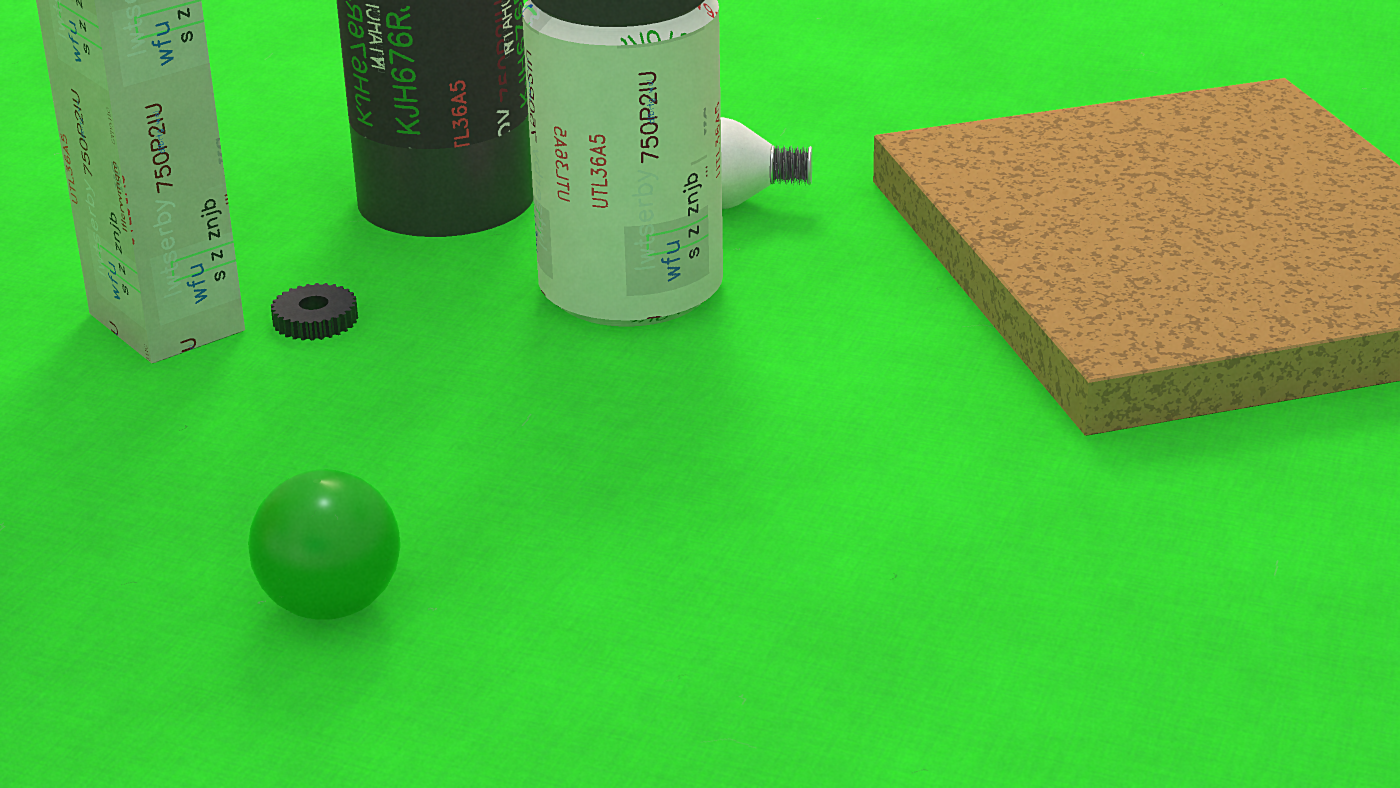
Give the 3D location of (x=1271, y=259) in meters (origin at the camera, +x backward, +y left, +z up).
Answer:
(-0.895, -0.218, 0.051)

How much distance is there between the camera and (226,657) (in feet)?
2.388

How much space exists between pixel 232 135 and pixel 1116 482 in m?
0.467

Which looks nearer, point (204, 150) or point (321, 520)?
point (321, 520)

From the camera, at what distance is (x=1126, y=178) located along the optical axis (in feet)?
3.146

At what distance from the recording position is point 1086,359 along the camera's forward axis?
32.73 inches

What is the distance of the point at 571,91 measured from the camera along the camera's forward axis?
2.807 feet

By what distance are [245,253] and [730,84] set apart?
26.2 cm

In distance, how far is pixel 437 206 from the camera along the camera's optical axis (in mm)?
969

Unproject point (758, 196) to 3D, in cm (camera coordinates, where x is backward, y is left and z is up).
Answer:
(-100.4, -2.5, 8.4)

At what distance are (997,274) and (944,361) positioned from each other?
4.0 cm

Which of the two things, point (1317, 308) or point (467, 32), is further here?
point (467, 32)

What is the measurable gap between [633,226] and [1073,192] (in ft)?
0.623

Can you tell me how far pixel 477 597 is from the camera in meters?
0.753

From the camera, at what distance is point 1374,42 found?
1.139 m

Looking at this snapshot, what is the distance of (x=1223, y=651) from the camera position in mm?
721

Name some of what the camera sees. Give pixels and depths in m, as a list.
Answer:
- ball (324, 544): 0.715 m
- box (1167, 247): 0.905 m

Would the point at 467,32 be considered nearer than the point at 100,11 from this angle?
No
